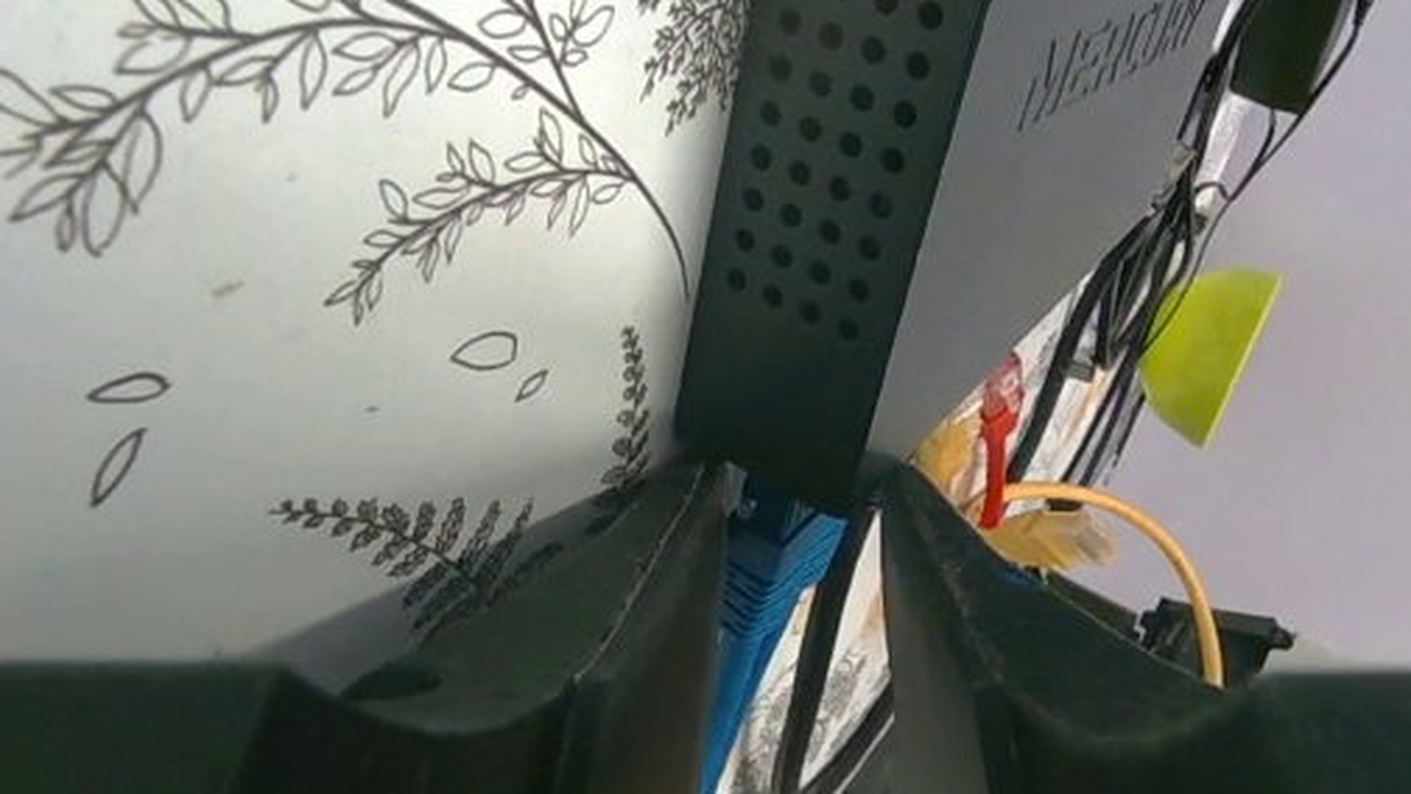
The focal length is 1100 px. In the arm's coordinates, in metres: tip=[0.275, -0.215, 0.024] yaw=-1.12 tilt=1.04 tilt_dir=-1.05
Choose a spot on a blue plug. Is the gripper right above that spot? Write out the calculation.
Blue plug: at (766, 566)
Spot straight below the gripper: (791, 479)
Offset right in the image ~ -0.007 m
Offset up in the image ~ -0.013 m
Image right, in the arm's axes = (cos(yaw), sin(yaw)) = (cos(-1.12), sin(-1.12)) = (0.436, -0.900)
Image up, in the arm's axes = (-sin(yaw), cos(yaw)) = (0.900, 0.436)
Move = offset right * image right + offset up * image up = -0.007 * (0.436, -0.900) + (-0.013) * (0.900, 0.436) = (-0.015, 0.001) m
New position = tip + move = (0.275, -0.215) + (-0.015, 0.001) = (0.260, -0.214) m
Distance to move = sqrt((-0.015)**2 + 0.001**2) = 0.015 m
Lined up (within 0.02 m)? 0.015 < 0.02, so yes
